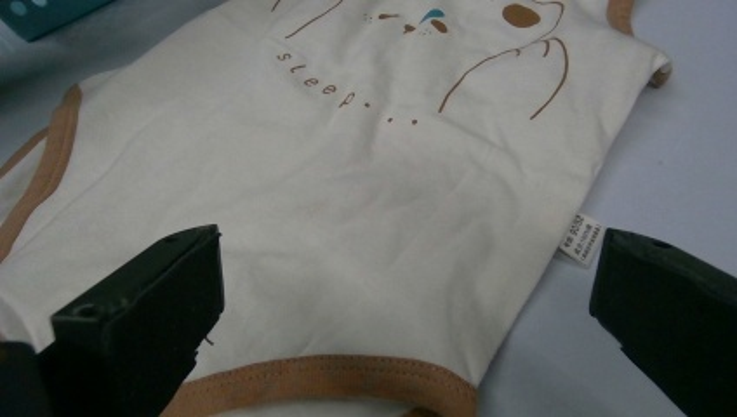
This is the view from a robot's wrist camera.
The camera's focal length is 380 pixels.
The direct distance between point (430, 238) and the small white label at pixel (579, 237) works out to 2.1 inches.
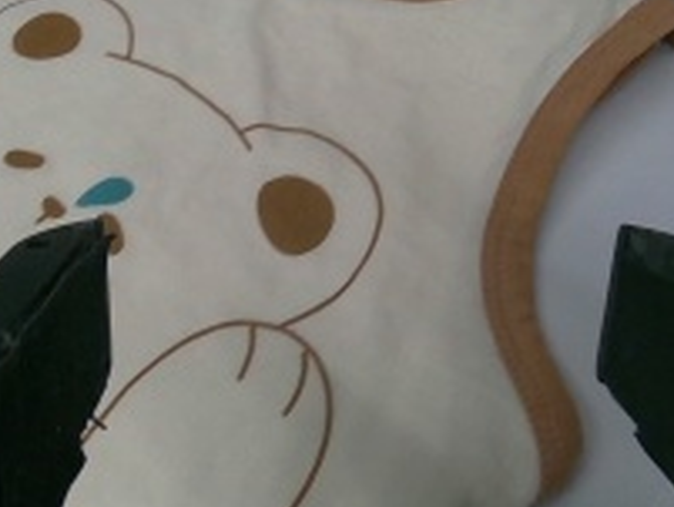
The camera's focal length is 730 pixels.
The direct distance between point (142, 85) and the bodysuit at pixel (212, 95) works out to 0.9 inches.
